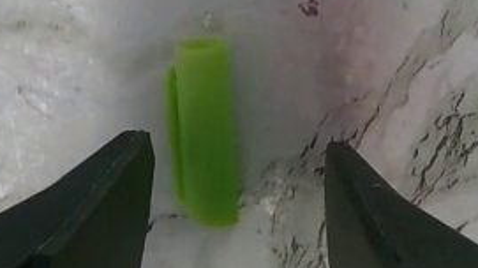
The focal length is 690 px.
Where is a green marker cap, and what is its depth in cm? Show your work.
Position in the image: (198, 81)
Endpoints: (193, 40), (211, 224)
Size in pixels = sqrt((211 - 193)^2 + (224 - 40)^2) = 185 px
True size: about 4.2 cm
Distance from the camera = focal length * true size / size in pixels = 690 * 4.2 / 185 = 15.7 cm
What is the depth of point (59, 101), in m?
0.155
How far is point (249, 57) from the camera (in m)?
0.155
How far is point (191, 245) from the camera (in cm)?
16.8
